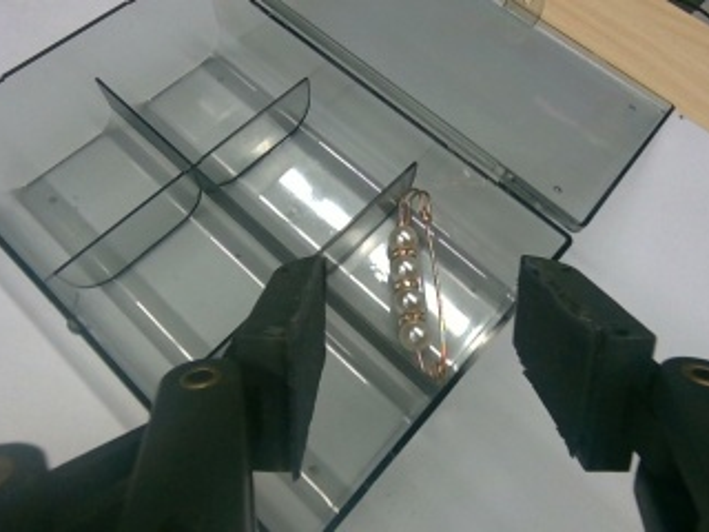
> How far away from the viewer does the box seen at (x=43, y=123) sit?
A) 13.5 inches
B) 7.5 inches
B)
> Depth reading at the spot at (x=351, y=193)?
A) 1.7 inches
B) 17.1 inches
C) 7.9 inches
D) 3.7 inches
C)
> what is distance of the spot at (x=422, y=326) to the camera
A) 7.0 inches
B) 15.1 inches
C) 3.2 inches
A)
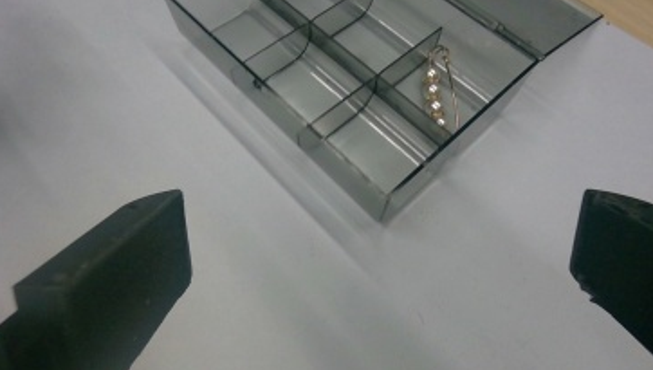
> How far away from the viewer does the spot at (x=569, y=118) sit?
A) 15.2 inches
B) 9.5 inches
B)
> Depth reading at the beaded gold pin seen at (x=433, y=85)?
A) 19.2 inches
B) 38.7 inches
C) 9.6 inches
C)
> what is distance of the spot at (x=363, y=345) to the camera
A) 7.2 inches
B) 3.4 inches
C) 32.0 inches
D) 15.2 inches
A)
